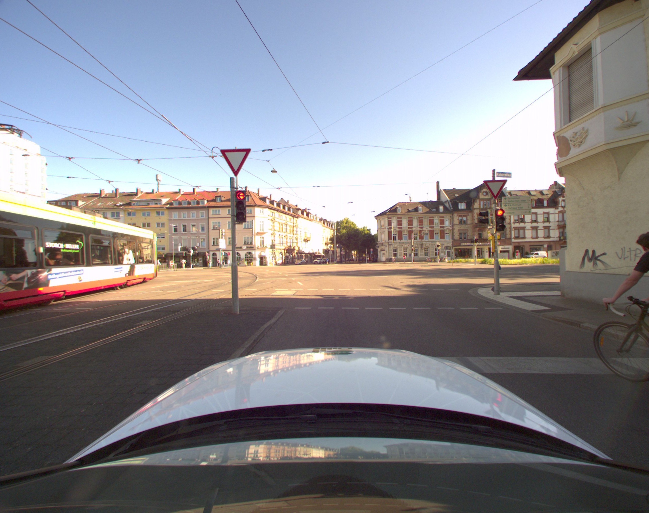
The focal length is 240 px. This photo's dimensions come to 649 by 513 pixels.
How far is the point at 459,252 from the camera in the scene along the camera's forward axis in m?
67.4

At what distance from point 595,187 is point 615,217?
983 mm

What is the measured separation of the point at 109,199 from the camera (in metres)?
62.4

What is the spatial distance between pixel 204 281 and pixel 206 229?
160ft

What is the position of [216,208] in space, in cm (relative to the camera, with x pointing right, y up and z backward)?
(-2700, 1113, -5823)

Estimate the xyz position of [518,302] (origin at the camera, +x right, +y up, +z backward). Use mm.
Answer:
(5853, -1437, -7515)

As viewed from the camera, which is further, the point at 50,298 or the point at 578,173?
the point at 50,298

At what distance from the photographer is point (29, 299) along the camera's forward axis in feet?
23.2

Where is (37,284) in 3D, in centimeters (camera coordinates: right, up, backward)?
(-872, -87, -728)

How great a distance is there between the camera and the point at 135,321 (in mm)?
5691

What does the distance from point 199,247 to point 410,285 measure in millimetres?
58307

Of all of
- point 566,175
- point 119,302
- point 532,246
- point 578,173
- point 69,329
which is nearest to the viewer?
point 69,329

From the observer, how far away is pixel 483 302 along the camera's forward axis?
7657 mm

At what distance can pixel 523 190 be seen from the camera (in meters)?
59.7

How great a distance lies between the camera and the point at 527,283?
1163cm

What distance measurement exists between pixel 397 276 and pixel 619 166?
38.7 ft

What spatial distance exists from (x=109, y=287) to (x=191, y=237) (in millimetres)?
52938

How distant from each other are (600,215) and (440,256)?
53.8m

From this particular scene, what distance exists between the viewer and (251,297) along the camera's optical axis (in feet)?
28.0

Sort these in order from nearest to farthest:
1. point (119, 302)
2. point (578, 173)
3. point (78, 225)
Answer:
point (578, 173), point (119, 302), point (78, 225)

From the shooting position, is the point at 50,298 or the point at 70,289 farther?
the point at 70,289

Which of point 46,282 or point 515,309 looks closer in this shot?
point 515,309

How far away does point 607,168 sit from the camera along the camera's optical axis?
6.27m
